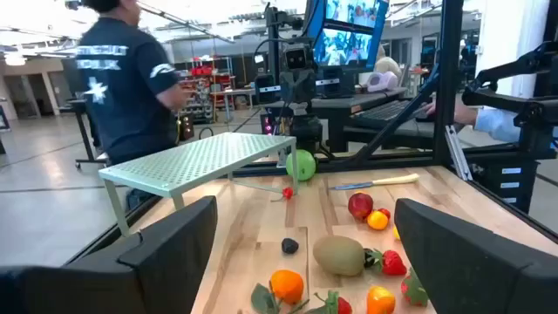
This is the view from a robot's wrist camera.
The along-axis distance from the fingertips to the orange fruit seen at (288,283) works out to 6.9in.
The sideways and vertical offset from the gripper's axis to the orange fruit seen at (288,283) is 0.1in left and 8.1in down.
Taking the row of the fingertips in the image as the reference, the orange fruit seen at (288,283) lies below it.
